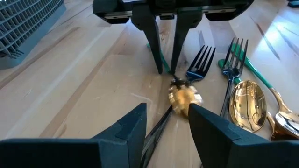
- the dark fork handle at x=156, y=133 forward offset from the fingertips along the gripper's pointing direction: 2.6 cm
